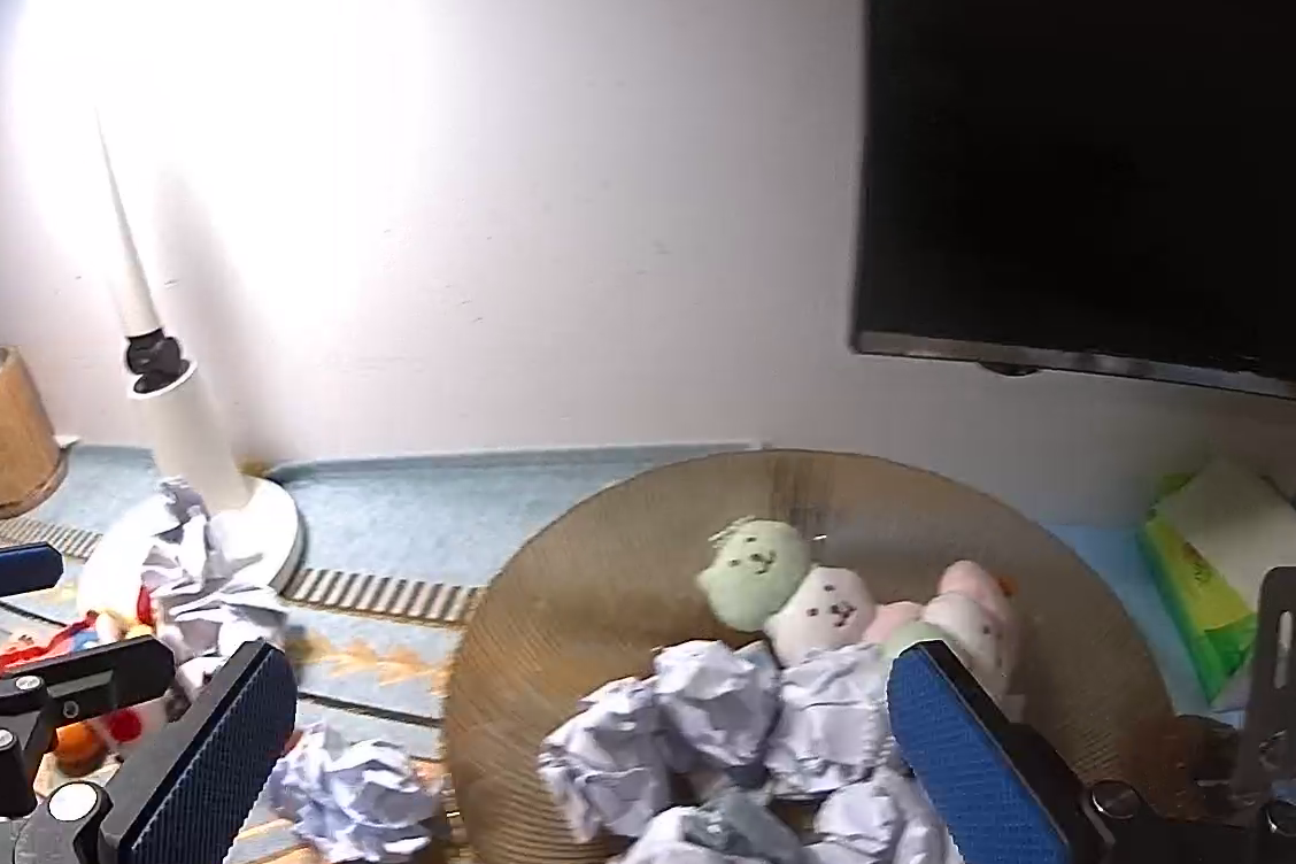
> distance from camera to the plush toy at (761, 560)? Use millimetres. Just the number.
264
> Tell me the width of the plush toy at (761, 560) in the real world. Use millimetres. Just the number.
45
